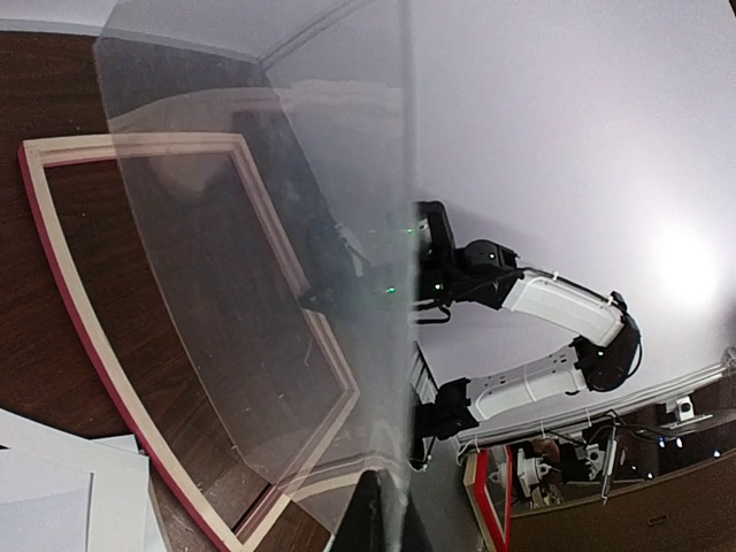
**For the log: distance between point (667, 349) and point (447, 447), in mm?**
About 554 mm, straight-line.

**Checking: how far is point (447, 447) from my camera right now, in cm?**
About 83.6 cm from the camera.

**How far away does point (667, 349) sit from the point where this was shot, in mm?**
About 685 mm from the camera.

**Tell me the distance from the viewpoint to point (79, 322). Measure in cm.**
It's about 25.6 cm away.

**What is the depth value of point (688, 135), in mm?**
About 535 mm.

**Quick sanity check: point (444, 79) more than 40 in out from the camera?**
no

